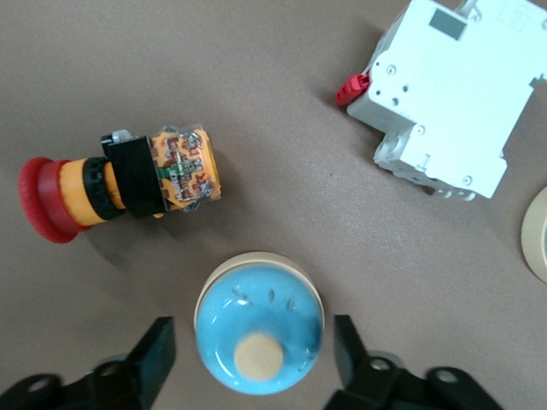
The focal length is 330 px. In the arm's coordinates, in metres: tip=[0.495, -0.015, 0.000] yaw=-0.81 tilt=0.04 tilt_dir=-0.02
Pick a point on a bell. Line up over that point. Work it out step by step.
Bell: pixel (258, 334)
Going straight down, the gripper lands at: (253, 326)
Error right in the image: about 0.003 m
Error up in the image: about 0.012 m, ignoring height (the point only appears below the landing spot because of the viewpoint)
Image right, in the arm's axes = (cos(yaw), sin(yaw)) = (cos(-0.81), sin(-0.81)) = (0.689, -0.724)
Image up, in the arm's axes = (-sin(yaw), cos(yaw)) = (0.724, 0.689)
Move = error right * image right + error up * image up = 0.003 * (0.689, -0.724) + 0.012 * (0.724, 0.689) = (0.011, 0.006) m
New position = tip + move = (0.495, -0.015) + (0.011, 0.006) = (0.506, -0.009) m
Length of the move = sqrt(0.011^2 + 0.006^2) = 0.013 m
Already lined up (within 0.02 m)? 0.013 < 0.02, so yes
